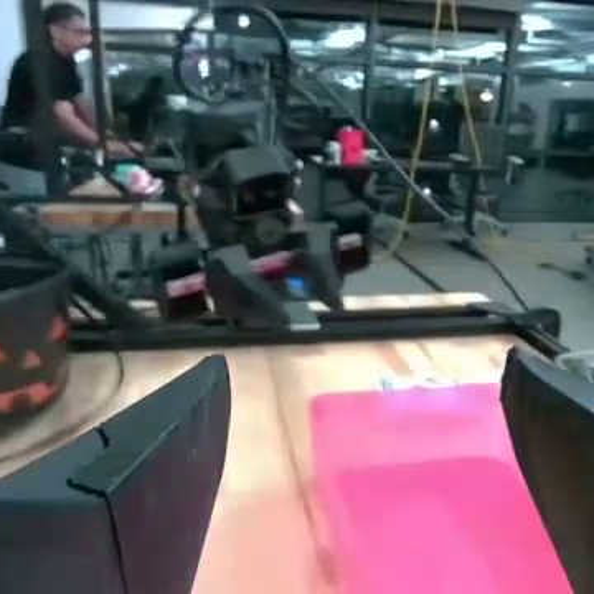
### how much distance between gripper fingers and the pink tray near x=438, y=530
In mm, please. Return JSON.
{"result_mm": 320}

